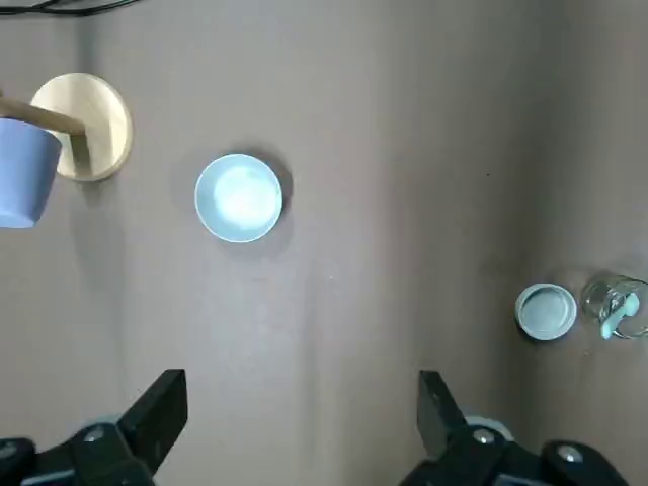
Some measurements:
[request] If I'm looking through this camera, how far away is point (471, 176)? Reply in plain English.
[reply] Roughly 56.4 centimetres from the viewpoint.
[request] What's the camera depth reading for point (280, 157)? Reply in plain English.
[reply] 56.8 centimetres or so.
[request] Could you estimate how far point (579, 60) is from the camera? Reply in plain English.
[reply] Depth: 53.7 centimetres.
[request] Tell me the distance between the camera and point (113, 165). Reply in plain English.
[reply] It's 56.9 centimetres away.
[request] In this picture, how far from the camera is point (80, 276)? Reply in plain English.
[reply] Looks like 60.2 centimetres.
